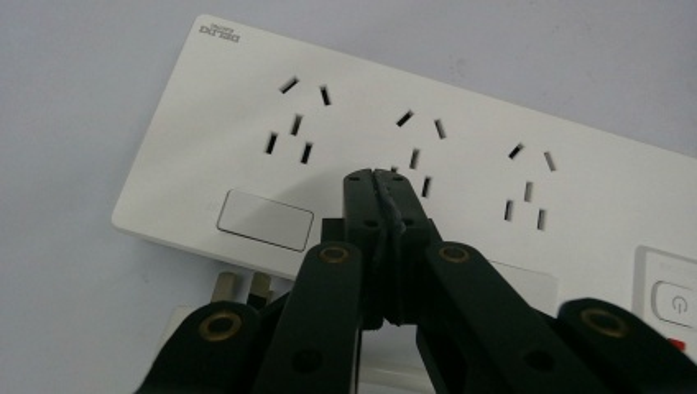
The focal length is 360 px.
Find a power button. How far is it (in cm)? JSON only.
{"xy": [676, 302], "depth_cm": 12.5}
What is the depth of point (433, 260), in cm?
7.3
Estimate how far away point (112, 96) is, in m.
0.149
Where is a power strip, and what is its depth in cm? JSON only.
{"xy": [459, 132], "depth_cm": 13.4}
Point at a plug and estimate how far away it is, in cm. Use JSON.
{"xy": [224, 288], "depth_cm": 12.9}
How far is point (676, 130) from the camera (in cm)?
17.2
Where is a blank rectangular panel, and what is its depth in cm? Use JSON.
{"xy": [265, 220], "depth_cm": 11.9}
